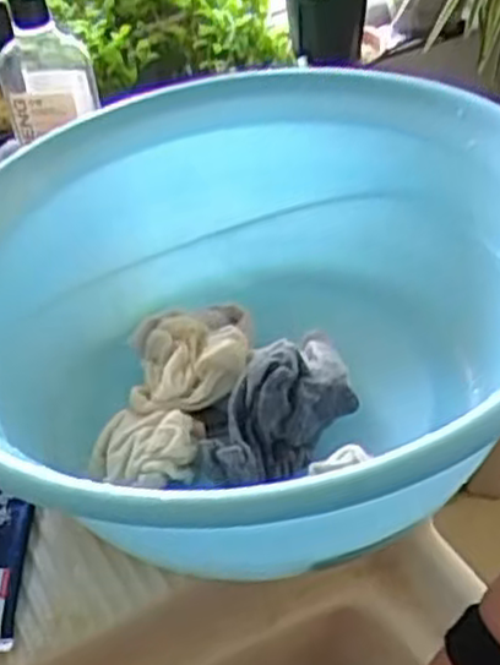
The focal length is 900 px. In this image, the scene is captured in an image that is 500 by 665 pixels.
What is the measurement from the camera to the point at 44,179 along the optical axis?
0.56m

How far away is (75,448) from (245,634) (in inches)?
6.01

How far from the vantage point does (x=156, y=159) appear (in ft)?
1.94

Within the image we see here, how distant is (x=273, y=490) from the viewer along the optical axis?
329 millimetres

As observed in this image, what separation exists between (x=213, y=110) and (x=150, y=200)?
0.07 metres

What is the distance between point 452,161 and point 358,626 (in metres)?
0.28

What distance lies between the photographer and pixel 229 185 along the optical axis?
615mm

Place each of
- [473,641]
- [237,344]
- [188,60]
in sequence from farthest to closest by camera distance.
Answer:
[188,60] → [237,344] → [473,641]

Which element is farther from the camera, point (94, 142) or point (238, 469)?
point (94, 142)

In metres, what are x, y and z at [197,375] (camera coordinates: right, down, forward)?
(-0.030, 0.025, 0.518)

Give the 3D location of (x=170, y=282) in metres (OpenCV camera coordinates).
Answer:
(-0.055, -0.034, 0.627)

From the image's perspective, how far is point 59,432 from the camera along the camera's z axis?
533mm

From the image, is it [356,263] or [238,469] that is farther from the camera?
[356,263]

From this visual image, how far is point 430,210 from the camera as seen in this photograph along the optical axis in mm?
573

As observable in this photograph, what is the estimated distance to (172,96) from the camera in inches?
23.06

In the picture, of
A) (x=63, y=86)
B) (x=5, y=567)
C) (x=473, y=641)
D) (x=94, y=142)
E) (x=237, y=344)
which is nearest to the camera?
(x=473, y=641)

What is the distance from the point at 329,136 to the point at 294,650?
0.32 m

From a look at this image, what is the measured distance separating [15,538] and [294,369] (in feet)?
0.59

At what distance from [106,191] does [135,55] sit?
0.69m

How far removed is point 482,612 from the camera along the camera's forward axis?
1.169ft

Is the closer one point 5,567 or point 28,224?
point 5,567

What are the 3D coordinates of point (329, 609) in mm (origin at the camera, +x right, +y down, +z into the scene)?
(46, 160, 506)

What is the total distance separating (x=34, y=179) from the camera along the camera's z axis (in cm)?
55.2
